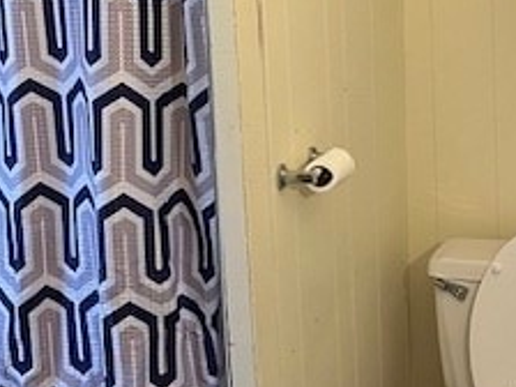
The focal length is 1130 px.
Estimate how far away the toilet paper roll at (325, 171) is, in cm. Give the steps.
Endpoints: (302, 171), (354, 171)
Real size: about 9.2 cm
Size in pixels = 354 - 302 = 52 px
Depth = focal length * real size / size in pixels = 1130 * 9.2 / 52 = 199.9 cm
